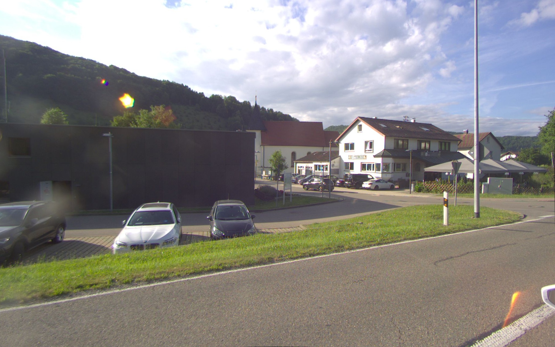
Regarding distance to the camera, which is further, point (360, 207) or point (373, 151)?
point (373, 151)

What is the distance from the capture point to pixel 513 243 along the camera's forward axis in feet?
21.3

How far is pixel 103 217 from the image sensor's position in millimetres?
16373

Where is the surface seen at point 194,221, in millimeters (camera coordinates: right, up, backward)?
(-4532, -2373, -15237)

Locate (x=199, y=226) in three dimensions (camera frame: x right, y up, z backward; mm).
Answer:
(-3887, -2380, -13742)

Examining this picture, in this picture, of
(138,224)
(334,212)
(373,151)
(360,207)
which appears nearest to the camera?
(138,224)

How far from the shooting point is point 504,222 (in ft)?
31.3

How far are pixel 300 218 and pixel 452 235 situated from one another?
948 centimetres

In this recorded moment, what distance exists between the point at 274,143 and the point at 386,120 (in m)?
31.4

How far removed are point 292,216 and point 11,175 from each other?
18.7 metres

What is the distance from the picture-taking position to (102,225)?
14.1m

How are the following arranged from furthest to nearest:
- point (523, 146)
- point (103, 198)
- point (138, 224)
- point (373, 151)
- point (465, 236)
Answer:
point (523, 146)
point (373, 151)
point (103, 198)
point (138, 224)
point (465, 236)

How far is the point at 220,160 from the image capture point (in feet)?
72.7

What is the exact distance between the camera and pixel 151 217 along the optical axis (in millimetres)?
11339

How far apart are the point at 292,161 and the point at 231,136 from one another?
50296 millimetres

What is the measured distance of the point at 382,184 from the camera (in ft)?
120

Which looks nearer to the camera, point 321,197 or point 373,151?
point 321,197

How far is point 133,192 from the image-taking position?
815 inches

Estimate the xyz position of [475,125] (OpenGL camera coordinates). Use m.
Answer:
(7.65, 1.89, -11.15)

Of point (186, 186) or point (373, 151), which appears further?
point (373, 151)

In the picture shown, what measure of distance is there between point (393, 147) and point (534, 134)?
5625 centimetres

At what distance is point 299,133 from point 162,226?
65711 mm

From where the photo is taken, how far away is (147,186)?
68.4 feet
